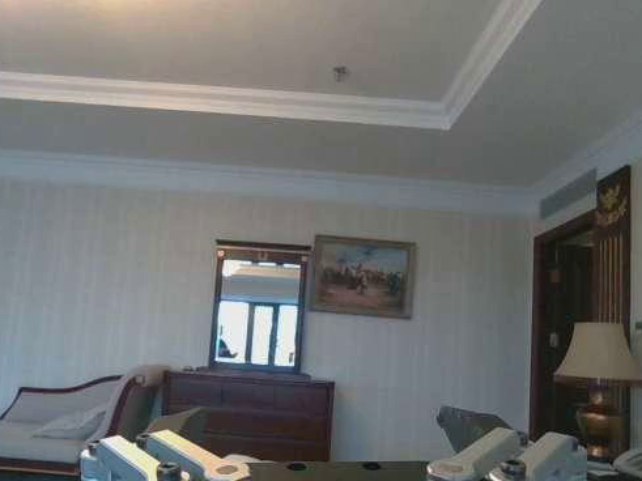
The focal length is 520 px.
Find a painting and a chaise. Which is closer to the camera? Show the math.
Painting: at (362, 276), depth ~ 402.2 cm
Chaise: at (20, 424), depth ~ 362.6 cm
Compare the depths: 362.6 < 402.2
Closer to the camera: chaise
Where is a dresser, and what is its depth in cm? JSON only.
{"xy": [247, 414], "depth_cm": 342.1}
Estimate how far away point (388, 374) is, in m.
3.95
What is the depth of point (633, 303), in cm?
281.6
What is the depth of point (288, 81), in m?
2.99
